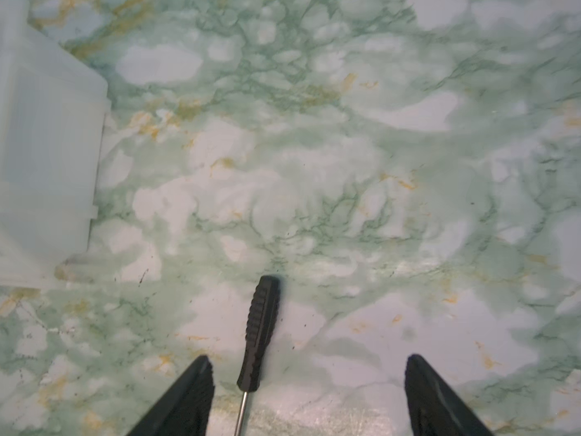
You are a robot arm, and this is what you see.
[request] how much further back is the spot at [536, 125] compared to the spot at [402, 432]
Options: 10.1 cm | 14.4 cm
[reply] 10.1 cm
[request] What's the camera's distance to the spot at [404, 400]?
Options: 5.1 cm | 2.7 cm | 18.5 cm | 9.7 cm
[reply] 18.5 cm
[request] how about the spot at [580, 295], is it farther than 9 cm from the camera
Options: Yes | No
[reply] Yes
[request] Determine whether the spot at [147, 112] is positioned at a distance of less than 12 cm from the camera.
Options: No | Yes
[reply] No
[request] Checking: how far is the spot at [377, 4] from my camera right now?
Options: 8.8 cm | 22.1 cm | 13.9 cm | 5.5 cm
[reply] 22.1 cm
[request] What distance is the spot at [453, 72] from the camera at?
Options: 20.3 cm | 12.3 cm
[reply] 20.3 cm
